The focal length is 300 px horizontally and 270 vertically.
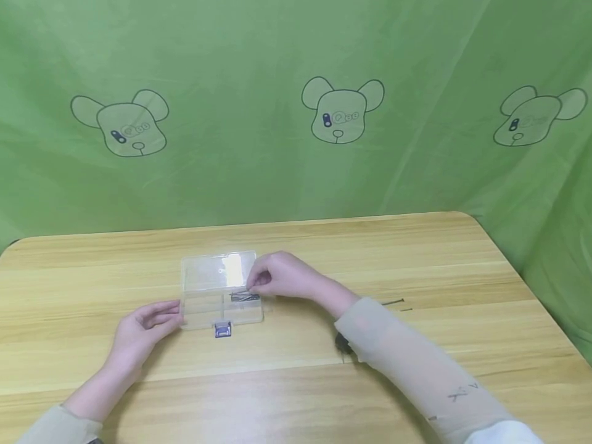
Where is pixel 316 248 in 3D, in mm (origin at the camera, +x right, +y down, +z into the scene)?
(42, 61, 610)

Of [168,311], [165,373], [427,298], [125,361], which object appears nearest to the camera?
[125,361]

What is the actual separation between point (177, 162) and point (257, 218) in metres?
0.217

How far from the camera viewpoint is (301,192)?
1.930 feet

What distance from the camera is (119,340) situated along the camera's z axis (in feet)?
1.316

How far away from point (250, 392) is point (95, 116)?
0.480 metres

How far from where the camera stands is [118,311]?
1.590ft

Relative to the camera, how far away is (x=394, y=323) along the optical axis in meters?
0.377

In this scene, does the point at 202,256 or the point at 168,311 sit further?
the point at 202,256

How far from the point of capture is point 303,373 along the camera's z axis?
0.449 m

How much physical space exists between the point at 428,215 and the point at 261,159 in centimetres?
41.4

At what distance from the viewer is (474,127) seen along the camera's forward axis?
0.525 metres

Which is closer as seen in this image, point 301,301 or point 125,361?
point 125,361

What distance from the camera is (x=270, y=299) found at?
1.727 ft

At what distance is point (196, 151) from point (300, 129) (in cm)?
17.5

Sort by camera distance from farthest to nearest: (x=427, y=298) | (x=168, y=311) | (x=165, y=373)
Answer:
(x=427, y=298) > (x=168, y=311) > (x=165, y=373)

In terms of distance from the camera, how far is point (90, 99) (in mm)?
371

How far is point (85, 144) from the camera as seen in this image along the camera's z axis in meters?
0.425

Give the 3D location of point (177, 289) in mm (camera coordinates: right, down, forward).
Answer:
(-215, 135, 528)

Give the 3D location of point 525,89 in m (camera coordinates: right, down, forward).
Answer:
(0.347, -0.223, 0.474)

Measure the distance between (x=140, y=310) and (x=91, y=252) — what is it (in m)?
0.205

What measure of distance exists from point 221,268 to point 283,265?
15.3cm

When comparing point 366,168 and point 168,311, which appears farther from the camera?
point 366,168
